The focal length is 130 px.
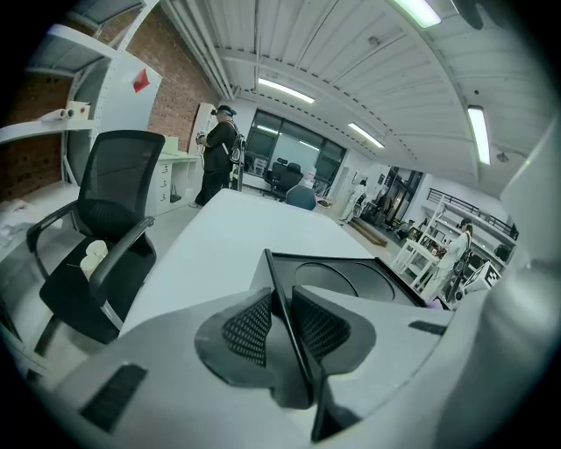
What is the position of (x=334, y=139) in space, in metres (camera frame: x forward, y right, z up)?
(4.240, 1.943, 3.097)

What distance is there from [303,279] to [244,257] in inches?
6.61

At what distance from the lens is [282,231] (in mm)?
426

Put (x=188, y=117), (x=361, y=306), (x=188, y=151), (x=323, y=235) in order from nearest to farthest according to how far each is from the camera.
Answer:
(x=361, y=306) < (x=323, y=235) < (x=188, y=117) < (x=188, y=151)

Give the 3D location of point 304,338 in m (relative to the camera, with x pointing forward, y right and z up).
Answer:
(0.081, 0.017, -0.086)

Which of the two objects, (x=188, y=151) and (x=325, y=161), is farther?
(x=325, y=161)

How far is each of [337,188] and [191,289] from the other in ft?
17.669

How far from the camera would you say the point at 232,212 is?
41.8cm

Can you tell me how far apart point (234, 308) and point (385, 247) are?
489.2cm

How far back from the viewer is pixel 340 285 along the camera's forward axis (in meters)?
0.136

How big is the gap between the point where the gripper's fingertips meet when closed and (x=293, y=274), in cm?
2.2

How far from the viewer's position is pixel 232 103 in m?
3.164

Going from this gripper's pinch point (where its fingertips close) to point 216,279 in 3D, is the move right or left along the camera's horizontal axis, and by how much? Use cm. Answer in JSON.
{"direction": "left", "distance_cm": 11.4}

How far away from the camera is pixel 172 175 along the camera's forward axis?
181.1 cm

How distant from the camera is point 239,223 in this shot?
37.7cm

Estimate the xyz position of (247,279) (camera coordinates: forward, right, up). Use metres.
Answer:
(0.220, -0.060, -0.099)

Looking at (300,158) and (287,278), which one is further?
(300,158)

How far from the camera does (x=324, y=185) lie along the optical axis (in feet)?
16.503

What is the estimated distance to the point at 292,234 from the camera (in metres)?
0.436

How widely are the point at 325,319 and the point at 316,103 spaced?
429.7 cm

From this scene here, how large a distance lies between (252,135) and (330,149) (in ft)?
9.457

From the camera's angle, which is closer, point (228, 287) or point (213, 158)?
point (228, 287)

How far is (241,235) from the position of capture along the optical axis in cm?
32.9

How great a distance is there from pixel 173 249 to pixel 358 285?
298mm

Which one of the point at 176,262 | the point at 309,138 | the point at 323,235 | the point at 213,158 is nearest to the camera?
the point at 176,262

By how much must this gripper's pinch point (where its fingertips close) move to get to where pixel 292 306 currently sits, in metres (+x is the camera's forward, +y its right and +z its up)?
(-0.010, 0.001, -0.016)

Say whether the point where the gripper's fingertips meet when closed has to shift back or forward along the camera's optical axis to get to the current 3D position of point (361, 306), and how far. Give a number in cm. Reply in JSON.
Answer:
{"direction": "back", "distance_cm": 4.1}
